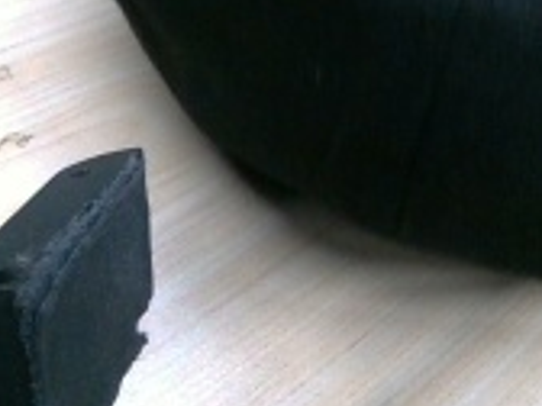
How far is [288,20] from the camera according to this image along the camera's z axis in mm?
144

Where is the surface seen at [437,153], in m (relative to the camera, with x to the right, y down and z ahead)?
(0.036, -0.011, 0.147)

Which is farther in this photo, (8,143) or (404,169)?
(8,143)

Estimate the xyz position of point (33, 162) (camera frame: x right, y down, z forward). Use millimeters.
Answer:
(-65, -11, 199)

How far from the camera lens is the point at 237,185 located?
19.9 cm

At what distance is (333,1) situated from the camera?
137mm

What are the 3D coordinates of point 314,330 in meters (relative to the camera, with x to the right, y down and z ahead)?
(0.011, 0.031, 0.176)

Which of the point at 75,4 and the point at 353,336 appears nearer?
the point at 353,336

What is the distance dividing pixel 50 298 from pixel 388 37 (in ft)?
0.297

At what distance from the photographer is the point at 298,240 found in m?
0.190

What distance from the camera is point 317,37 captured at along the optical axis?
143 mm

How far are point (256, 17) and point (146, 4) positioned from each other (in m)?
0.032

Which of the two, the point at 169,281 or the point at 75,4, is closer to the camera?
the point at 169,281

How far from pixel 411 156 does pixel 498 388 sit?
0.065m

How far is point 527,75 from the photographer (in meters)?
0.136

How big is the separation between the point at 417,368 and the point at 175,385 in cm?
5.8

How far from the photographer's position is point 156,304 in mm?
177

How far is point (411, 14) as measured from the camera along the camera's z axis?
0.133 metres

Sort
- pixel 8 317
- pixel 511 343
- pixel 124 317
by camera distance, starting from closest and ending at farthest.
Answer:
1. pixel 8 317
2. pixel 124 317
3. pixel 511 343

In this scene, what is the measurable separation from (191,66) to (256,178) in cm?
4.6

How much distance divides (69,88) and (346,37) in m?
0.106

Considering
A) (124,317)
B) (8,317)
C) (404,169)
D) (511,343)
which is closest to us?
(8,317)

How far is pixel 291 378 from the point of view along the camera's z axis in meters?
0.169
